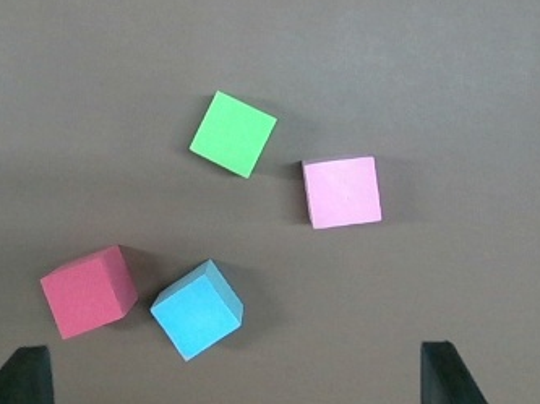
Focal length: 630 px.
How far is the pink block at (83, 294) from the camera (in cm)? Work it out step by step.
Physical span: about 7.6 cm
Endpoints: (50, 308), (130, 276)
Apparent span = sqrt((130 - 50)^2 + (308 - 276)^2) = 86 px
Depth = focal length * physical span / apparent span = 630 * 7.6 / 86 = 55.7 cm
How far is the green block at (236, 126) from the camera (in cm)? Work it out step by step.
Physical span: about 6.0 cm
Endpoints: (218, 164), (247, 105)
Apparent span = sqrt((247 - 218)^2 + (164 - 105)^2) = 66 px
Depth = focal length * physical span / apparent span = 630 * 6.0 / 66 = 57.3 cm
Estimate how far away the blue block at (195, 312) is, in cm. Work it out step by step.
Physical span: about 7.0 cm
Endpoints: (166, 332), (231, 288)
Apparent span = sqrt((231 - 166)^2 + (332 - 288)^2) = 78 px
Depth = focal length * physical span / apparent span = 630 * 7.0 / 78 = 56.5 cm
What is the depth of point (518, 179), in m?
0.622
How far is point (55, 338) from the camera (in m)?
0.627
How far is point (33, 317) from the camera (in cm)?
62.7
